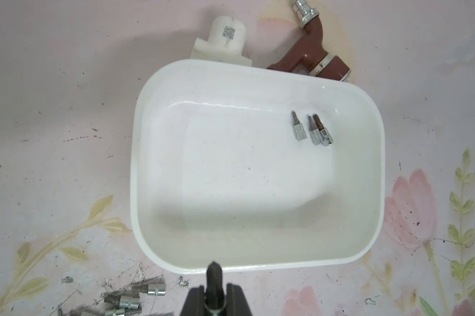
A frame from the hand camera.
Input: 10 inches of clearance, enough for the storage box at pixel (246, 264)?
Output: Yes
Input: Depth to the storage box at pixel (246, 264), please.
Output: Around 20.7 centimeters
